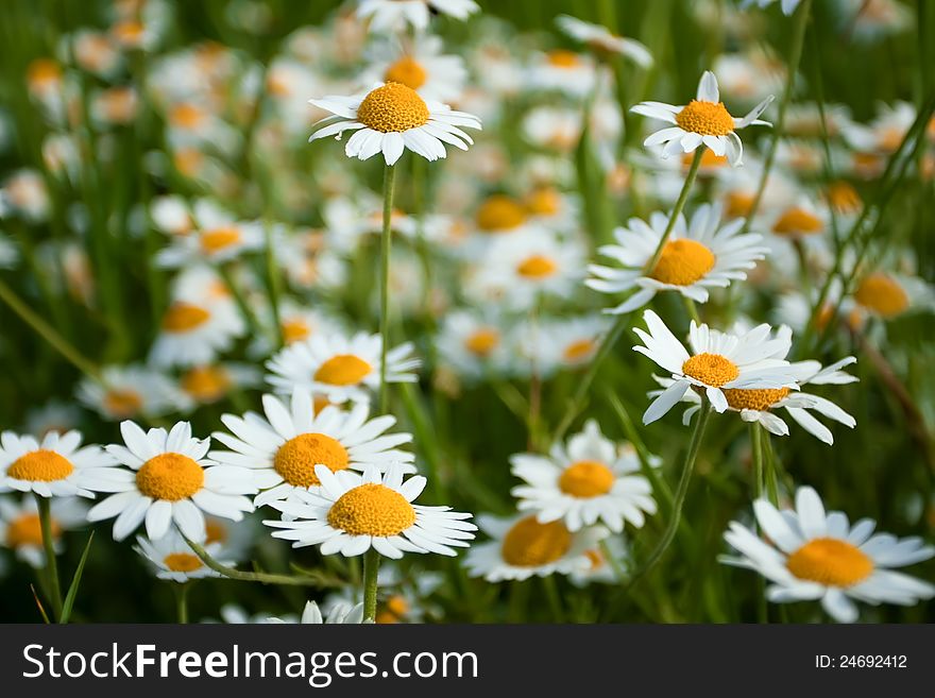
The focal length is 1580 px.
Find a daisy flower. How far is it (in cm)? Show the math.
Location: (370, 516)
Edges: (274, 506), (476, 527)
Size in the image = sqrt((476 - 274)^2 + (527 - 506)^2) = 203 px
Physical size: about 3.8 cm
Depth = focal length * physical size / size in the image = 1580 * 3.8 / 203 = 29.6 cm
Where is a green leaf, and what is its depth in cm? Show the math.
Location: (75, 582)
Edges: (62, 623), (92, 531)
Size in the image = sqrt((92 - 62)^2 + (623 - 531)^2) = 97 px
Physical size: about 1.9 cm
Depth = focal length * physical size / size in the image = 1580 * 1.9 / 97 = 30.9 cm
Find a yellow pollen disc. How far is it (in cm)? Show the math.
Location: (372, 511)
Edges: (328, 511), (414, 512)
Size in the image = sqrt((414 - 328)^2 + (512 - 511)^2) = 86 px
Physical size: about 1.6 cm
Depth = focal length * physical size / size in the image = 1580 * 1.6 / 86 = 29.4 cm
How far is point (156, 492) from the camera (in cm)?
31.0
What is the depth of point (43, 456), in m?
0.324
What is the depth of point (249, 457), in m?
0.326
